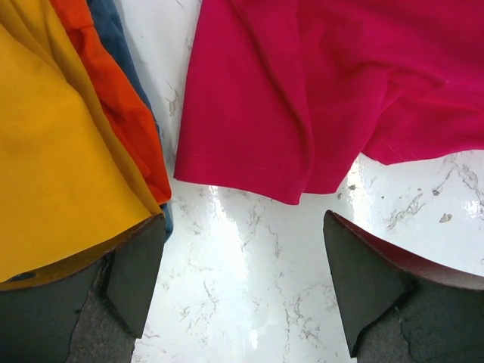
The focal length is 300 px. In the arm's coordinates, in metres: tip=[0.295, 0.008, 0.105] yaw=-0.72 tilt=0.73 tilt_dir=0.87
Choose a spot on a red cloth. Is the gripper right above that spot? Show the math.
Red cloth: at (303, 85)
Going straight down, the gripper lands at: (245, 191)
Offset right in the picture ≈ 0.042 m
Offset up in the picture ≈ 0.078 m
Picture right, in the arm's axes = (cos(yaw), sin(yaw)) = (cos(-0.72), sin(-0.72)) = (0.752, -0.659)
Picture up, in the arm's axes = (-sin(yaw), cos(yaw)) = (0.659, 0.752)
Move = offset right × picture right + offset up × picture up = 0.042 × (0.752, -0.659) + 0.078 × (0.659, 0.752) = (0.083, 0.031) m
Goal = tip + move = (0.295, 0.008) + (0.083, 0.031) = (0.378, 0.039) m
Length of the move = √(0.083² + 0.031²) = 0.089 m
Lined up (within 0.02 m)? 0.089 ≥ 0.02, so no
